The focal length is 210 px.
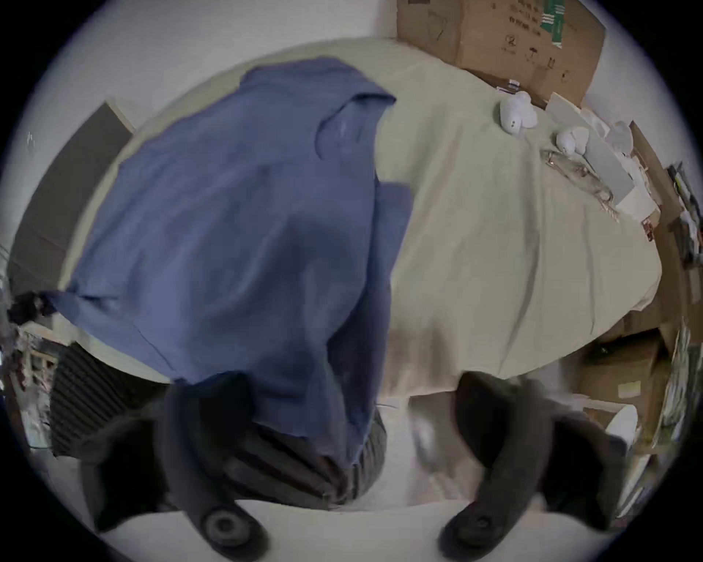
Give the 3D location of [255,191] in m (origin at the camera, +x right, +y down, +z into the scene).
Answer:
(-0.099, -0.093, 0.188)

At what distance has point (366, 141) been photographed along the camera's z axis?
202 millimetres

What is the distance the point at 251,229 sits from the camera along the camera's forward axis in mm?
180

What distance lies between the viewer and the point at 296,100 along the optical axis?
0.648 ft

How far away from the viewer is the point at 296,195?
0.602ft

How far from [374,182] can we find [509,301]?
0.509 feet

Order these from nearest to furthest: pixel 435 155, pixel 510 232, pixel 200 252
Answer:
1. pixel 510 232
2. pixel 435 155
3. pixel 200 252

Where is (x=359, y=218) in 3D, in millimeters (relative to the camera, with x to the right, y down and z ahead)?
(7, -54, 174)

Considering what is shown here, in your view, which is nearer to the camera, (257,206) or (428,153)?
(428,153)

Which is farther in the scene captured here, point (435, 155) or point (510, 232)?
point (435, 155)

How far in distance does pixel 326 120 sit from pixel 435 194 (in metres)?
0.171

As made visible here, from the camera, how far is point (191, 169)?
0.186 metres

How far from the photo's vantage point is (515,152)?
0.149m

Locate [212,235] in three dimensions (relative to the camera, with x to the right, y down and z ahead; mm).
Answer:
(-142, -47, 179)

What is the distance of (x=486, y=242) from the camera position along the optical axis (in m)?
0.124

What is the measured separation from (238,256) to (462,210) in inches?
7.58

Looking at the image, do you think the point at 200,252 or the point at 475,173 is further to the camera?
the point at 200,252

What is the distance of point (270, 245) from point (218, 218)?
0.073 metres

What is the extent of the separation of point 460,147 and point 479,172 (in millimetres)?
36

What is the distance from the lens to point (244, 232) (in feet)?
0.591

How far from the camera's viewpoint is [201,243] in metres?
0.177

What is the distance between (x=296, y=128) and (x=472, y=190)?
20.0cm

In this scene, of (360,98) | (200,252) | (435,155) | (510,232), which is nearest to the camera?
(510,232)
